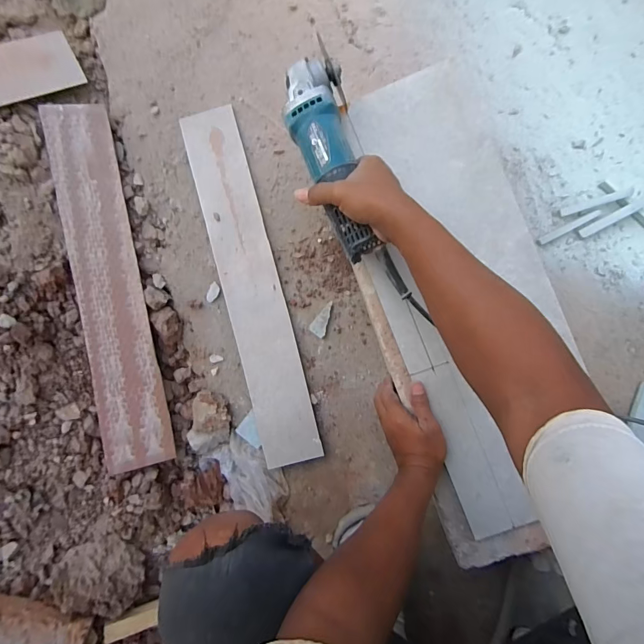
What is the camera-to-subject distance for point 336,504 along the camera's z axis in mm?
630

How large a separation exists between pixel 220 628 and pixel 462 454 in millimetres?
336

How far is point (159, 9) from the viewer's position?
653 mm

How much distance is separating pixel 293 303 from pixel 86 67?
565 millimetres

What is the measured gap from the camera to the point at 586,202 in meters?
0.582

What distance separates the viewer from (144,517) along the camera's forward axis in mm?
600

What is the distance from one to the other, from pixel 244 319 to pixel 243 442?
0.678ft

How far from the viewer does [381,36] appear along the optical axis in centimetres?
62.7

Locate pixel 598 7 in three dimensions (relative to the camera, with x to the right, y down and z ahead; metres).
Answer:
(0.434, -0.493, 0.596)

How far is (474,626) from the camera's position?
2.003 feet

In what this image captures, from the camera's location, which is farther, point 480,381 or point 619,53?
point 619,53

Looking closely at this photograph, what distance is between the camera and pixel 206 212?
0.635m

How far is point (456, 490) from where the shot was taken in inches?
19.60

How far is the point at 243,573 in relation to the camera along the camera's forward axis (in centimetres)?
31.5

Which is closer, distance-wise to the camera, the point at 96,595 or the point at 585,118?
the point at 96,595

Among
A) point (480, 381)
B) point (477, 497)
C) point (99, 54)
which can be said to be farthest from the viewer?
point (99, 54)

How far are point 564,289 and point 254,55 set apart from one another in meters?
0.636

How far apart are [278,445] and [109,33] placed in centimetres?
77.4

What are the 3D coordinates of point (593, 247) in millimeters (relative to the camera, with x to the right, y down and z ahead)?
(418, -115, 585)

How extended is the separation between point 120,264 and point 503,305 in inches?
22.62

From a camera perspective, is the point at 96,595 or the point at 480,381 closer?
the point at 480,381

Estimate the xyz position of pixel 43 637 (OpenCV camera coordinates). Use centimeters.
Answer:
(-35.5, 40.1, 48.3)

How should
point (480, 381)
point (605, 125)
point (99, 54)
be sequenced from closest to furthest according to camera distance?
point (480, 381) < point (605, 125) < point (99, 54)
